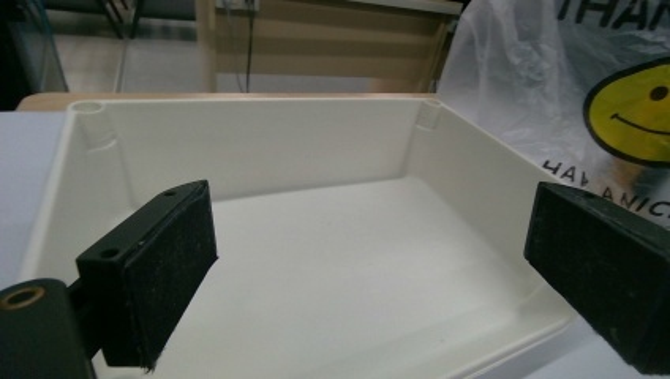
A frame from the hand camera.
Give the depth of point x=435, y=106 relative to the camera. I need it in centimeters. About 32.4 centimeters
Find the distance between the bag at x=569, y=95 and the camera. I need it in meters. About 0.285 meters
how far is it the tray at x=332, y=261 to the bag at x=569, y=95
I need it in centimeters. About 24.1 centimeters
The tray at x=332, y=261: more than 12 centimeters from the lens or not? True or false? True
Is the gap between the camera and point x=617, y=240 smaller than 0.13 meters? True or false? True
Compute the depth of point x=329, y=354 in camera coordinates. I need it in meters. About 0.191 meters
